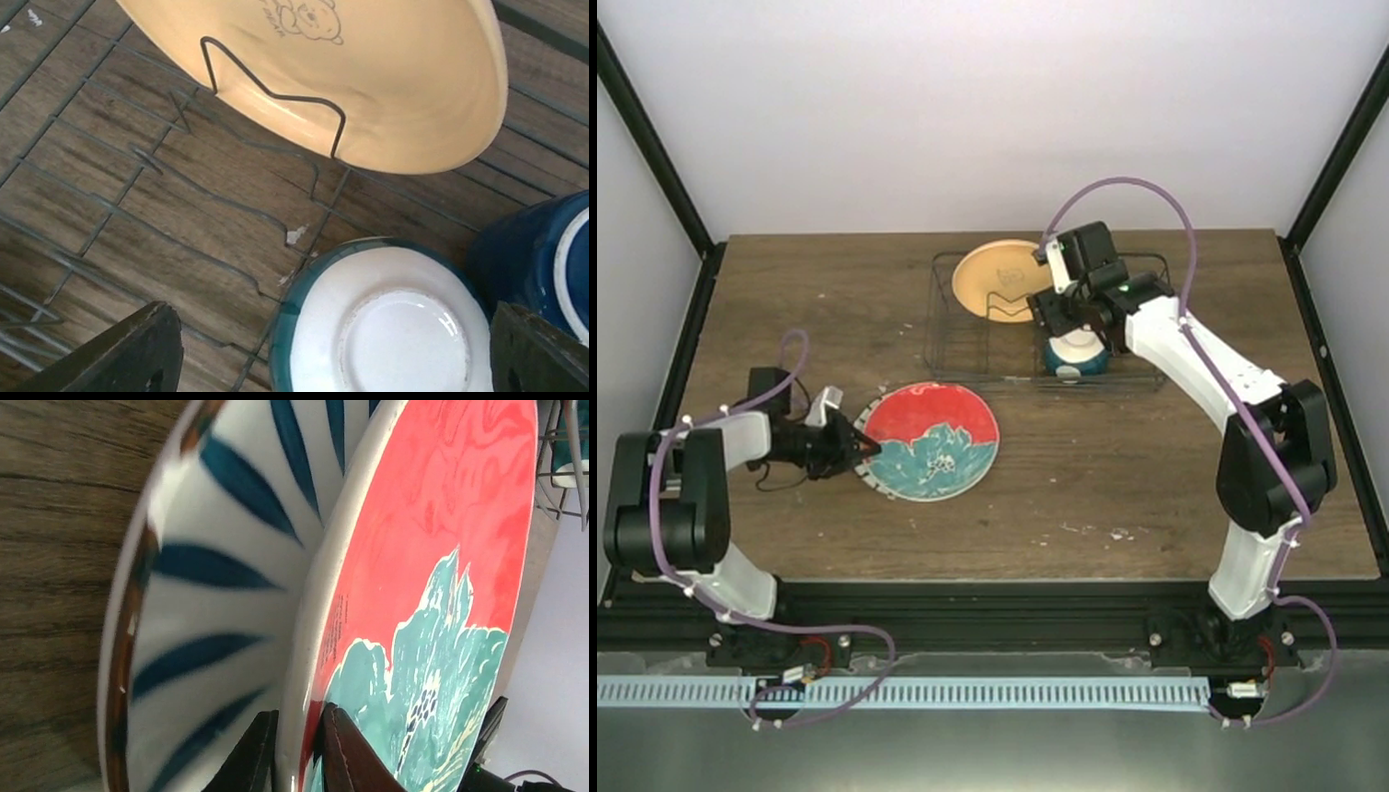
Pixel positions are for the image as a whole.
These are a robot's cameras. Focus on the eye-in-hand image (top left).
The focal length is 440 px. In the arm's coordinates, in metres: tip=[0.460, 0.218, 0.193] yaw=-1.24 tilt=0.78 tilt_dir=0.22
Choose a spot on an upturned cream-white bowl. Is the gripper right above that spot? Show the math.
Upturned cream-white bowl: at (395, 351)
Where the gripper would land: (310, 325)
Offset right in the image ~ 0.034 m
Offset up in the image ~ -0.009 m
Image right, in the arm's axes = (cos(yaw), sin(yaw)) = (cos(-1.24), sin(-1.24)) = (0.325, -0.946)
Image up, in the arm's axes = (-sin(yaw), cos(yaw)) = (0.946, 0.325)
Move = offset right * image right + offset up * image up = 0.034 * (0.325, -0.946) + (-0.009) * (0.946, 0.325) = (0.003, -0.035) m
New position = tip + move = (0.460, 0.218) + (0.003, -0.035) = (0.463, 0.183) m
Length of the move = sqrt(0.003**2 + (-0.035)**2) = 0.035 m
Lined up (within 0.02 m)? 0.035 >= 0.02, so no
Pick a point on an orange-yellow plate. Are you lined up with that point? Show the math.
Orange-yellow plate: at (310, 16)
Where the gripper would land: (310, 325)
Offset right in the image ~ -0.006 m
Offset up in the image ~ 0.132 m
Image right, in the arm's axes = (cos(yaw), sin(yaw)) = (cos(-1.24), sin(-1.24)) = (0.325, -0.946)
Image up, in the arm's axes = (-sin(yaw), cos(yaw)) = (0.946, 0.325)
Move = offset right * image right + offset up * image up = -0.006 * (0.325, -0.946) + 0.132 * (0.946, 0.325) = (0.123, 0.049) m
New position = tip + move = (0.460, 0.218) + (0.123, 0.049) = (0.583, 0.267) m
Length of the move = sqrt(0.123**2 + 0.049**2) = 0.132 m
Lined up (within 0.02 m)? 0.132 >= 0.02, so no
